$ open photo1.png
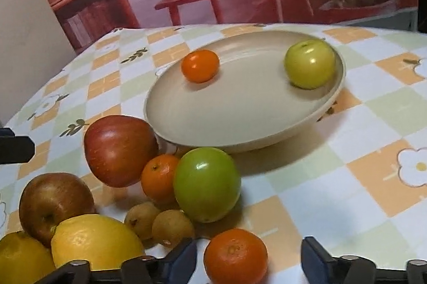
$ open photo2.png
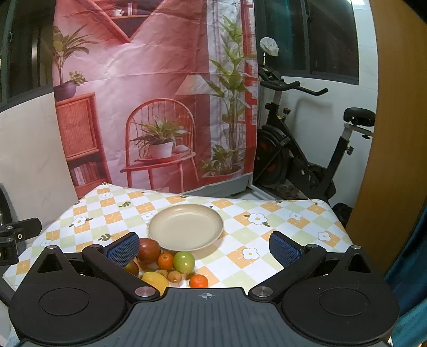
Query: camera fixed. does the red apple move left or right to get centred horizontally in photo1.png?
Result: Right.
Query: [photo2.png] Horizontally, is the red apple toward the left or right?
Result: Left.
